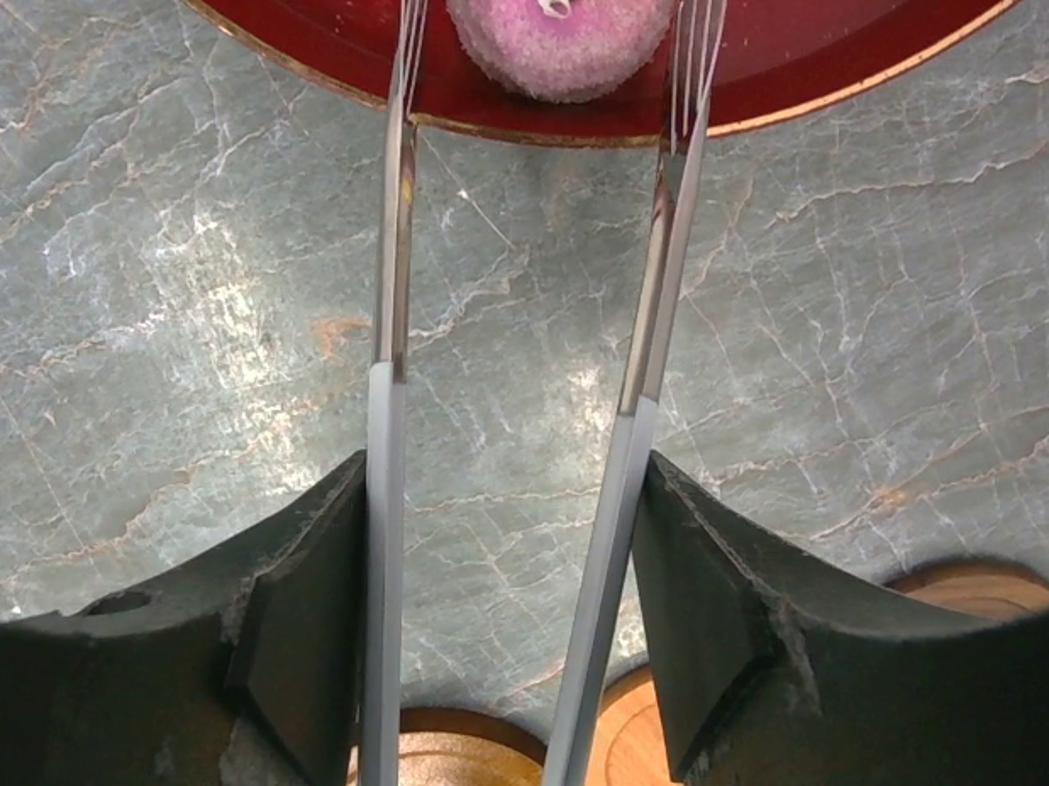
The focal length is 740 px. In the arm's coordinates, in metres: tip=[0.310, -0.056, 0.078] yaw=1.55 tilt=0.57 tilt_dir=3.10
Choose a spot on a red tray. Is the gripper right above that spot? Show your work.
Red tray: pixel (831, 31)
Spot straight below the gripper: (505, 363)
Error right in the picture ≈ 0.081 m
Error up in the picture ≈ 0.090 m
Picture right, in the arm's axes = (cos(yaw), sin(yaw)) = (cos(1.55), sin(1.55)) = (0.021, 1.000)
Picture up, in the arm's axes = (-sin(yaw), cos(yaw)) = (-1.000, 0.021)
Move = error right * picture right + error up * picture up = 0.081 * (0.021, 1.000) + 0.090 * (-1.000, 0.021) = (-0.088, 0.083) m
Goal = tip + move = (0.310, -0.056) + (-0.088, 0.083) = (0.222, 0.027) m
Distance to move = sqrt((-0.088)^2 + 0.083^2) = 0.121 m
Lined up (within 0.02 m)? 0.121 >= 0.02, so no
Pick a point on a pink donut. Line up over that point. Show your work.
Pink donut: pixel (556, 58)
Spot straight below the gripper: (505, 363)
Error right in the picture ≈ 0.010 m
Error up in the picture ≈ 0.080 m
Picture right, in the arm's axes = (cos(yaw), sin(yaw)) = (cos(1.55), sin(1.55)) = (0.021, 1.000)
Picture up, in the arm's axes = (-sin(yaw), cos(yaw)) = (-1.000, 0.021)
Move = error right * picture right + error up * picture up = 0.010 * (0.021, 1.000) + 0.080 * (-1.000, 0.021) = (-0.080, 0.012) m
Goal = tip + move = (0.310, -0.056) + (-0.080, 0.012) = (0.230, -0.044) m
Distance to move = sqrt((-0.080)^2 + 0.012^2) = 0.081 m
Already lined up (within 0.02 m)? 0.081 >= 0.02, so no
